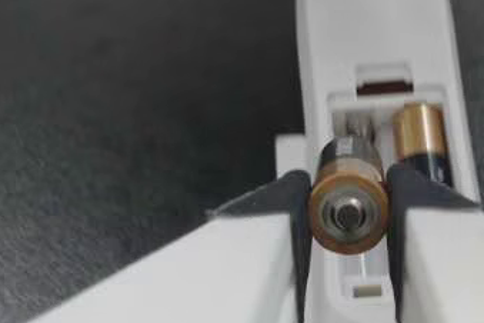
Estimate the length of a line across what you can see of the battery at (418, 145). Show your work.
True span ≈ 1.4 cm
Endpoints: (395, 149), (446, 141)
Span in the image = √((446 - 395)² + (149 - 141)²) = 52 px
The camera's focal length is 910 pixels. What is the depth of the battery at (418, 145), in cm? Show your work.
Distance from the camera = focal length · true span / span in the image = 910 · 1.4 / 52 = 24.5 cm
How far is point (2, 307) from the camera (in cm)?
25.0
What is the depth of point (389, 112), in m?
0.254
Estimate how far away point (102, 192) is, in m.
0.268
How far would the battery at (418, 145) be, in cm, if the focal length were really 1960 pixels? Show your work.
Distance from the camera = focal length · true span / span in the image = 1960 · 1.4 / 52 = 52.8 cm
